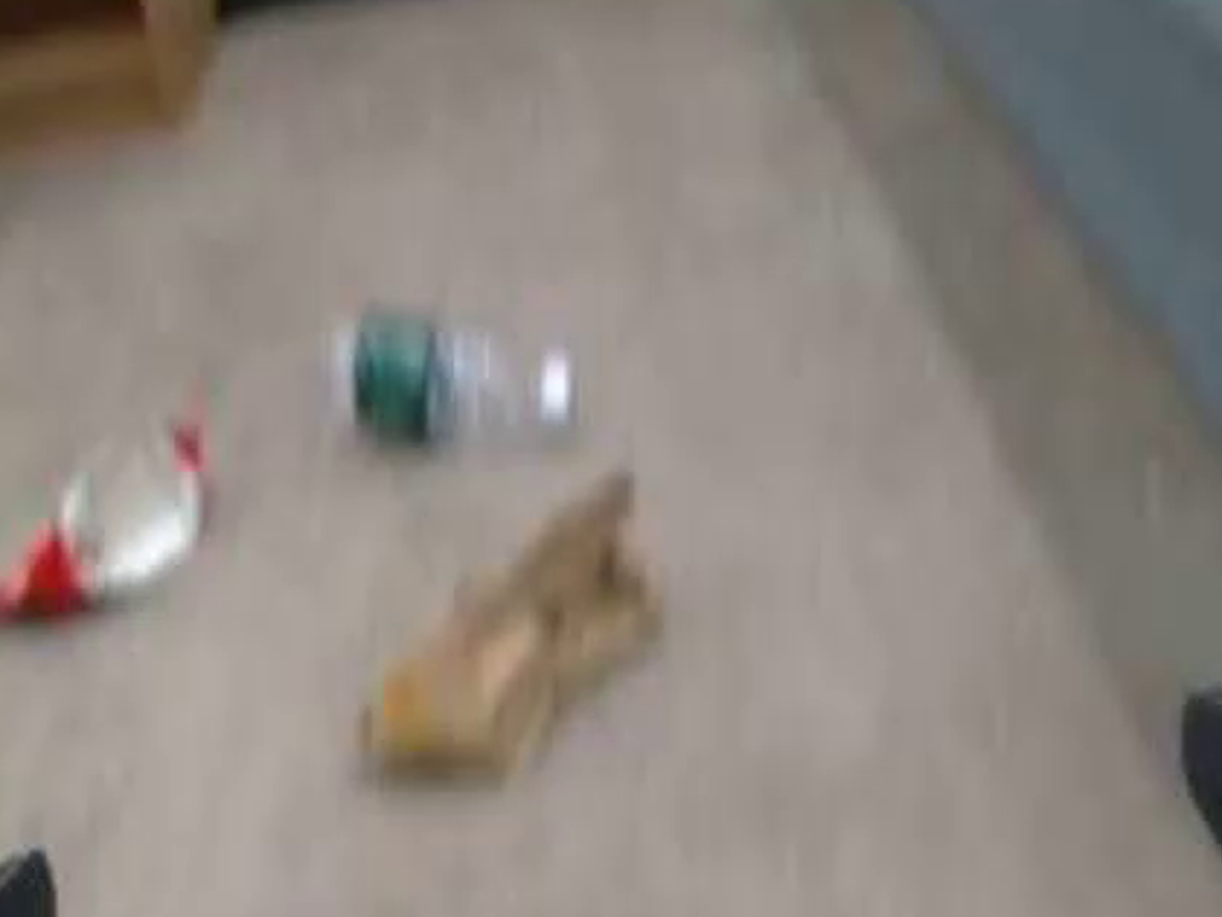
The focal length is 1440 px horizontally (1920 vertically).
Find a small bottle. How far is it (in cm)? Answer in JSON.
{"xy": [423, 379], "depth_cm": 93.7}
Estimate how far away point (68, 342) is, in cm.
118.1
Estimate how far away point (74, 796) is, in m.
0.760
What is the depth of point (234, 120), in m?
1.526
